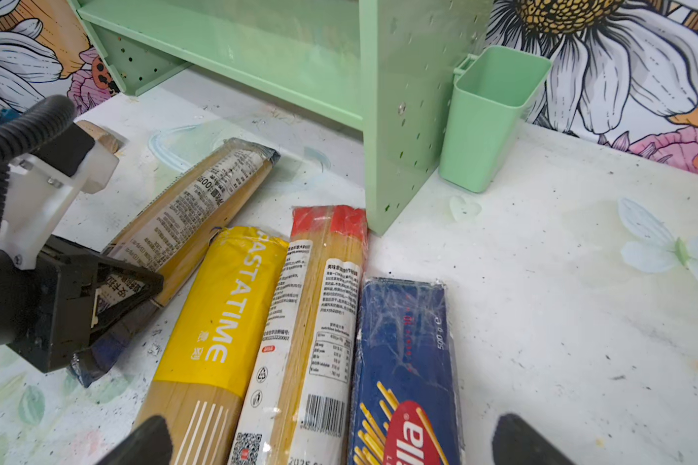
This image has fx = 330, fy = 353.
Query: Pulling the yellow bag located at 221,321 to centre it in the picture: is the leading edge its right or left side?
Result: Right
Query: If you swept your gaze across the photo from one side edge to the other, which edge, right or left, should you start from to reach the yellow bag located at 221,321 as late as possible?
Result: Right
